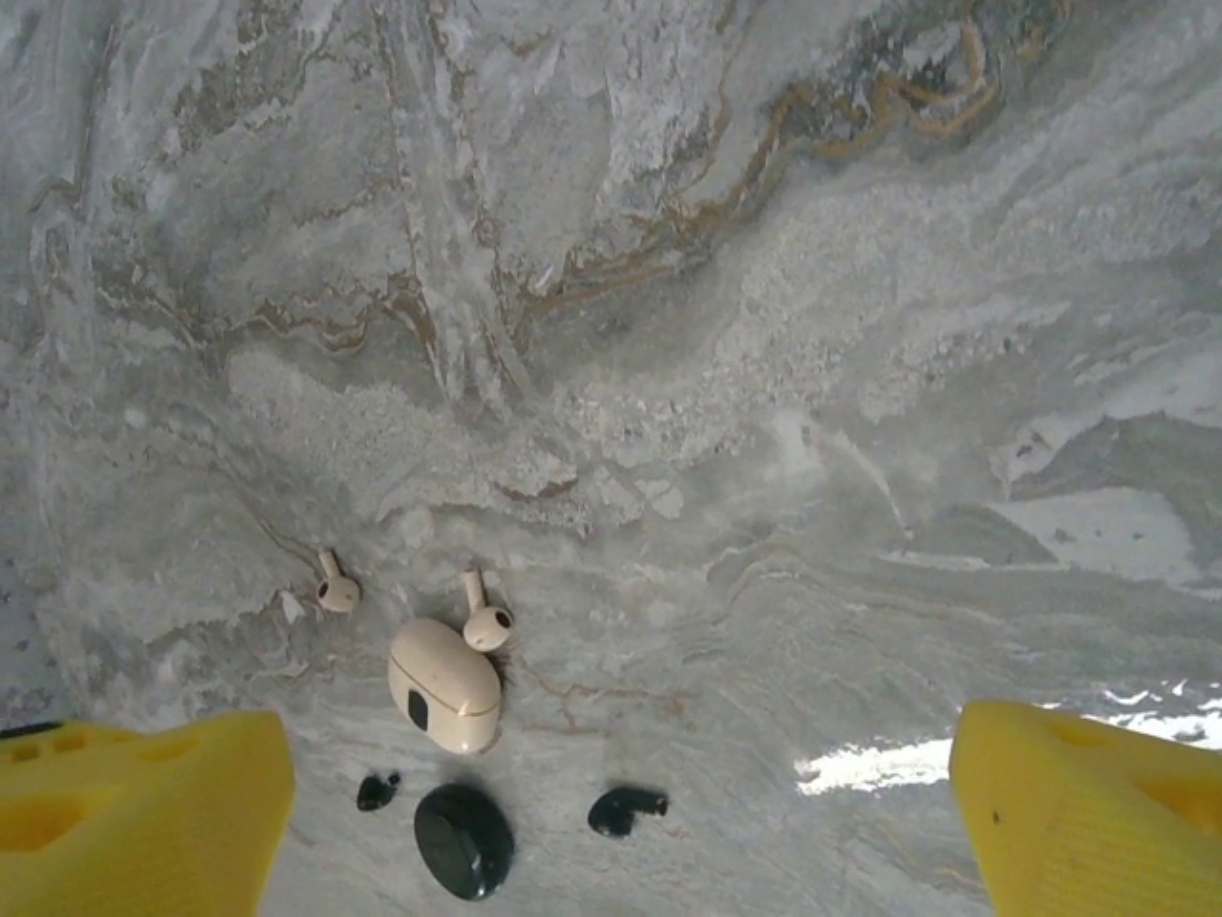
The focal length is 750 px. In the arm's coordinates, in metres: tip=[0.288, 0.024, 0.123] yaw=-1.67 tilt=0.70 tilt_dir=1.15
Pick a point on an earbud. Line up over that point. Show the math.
Earbud: pixel (337, 591)
Where the gripper would land: (908, 516)
Gap right in the picture ≈ -0.241 m
Gap up in the picture ≈ -0.076 m
Picture right, in the arm's axes = (cos(yaw), sin(yaw)) = (cos(-1.67), sin(-1.67)) = (-0.099, -0.995)
Picture up, in the arm's axes = (-sin(yaw), cos(yaw)) = (0.995, -0.099)
Move = gap right * picture right + gap up * picture up = -0.241 * (-0.099, -0.995) + (-0.076) * (0.995, -0.099) = (-0.052, 0.247) m
New position = tip + move = (0.288, 0.024) + (-0.052, 0.247) = (0.236, 0.271) m
Distance to move = sqrt((-0.052)^2 + 0.247^2) = 0.252 m
Lined up before moving (within 0.02 m)? 0.252 >= 0.02, so no
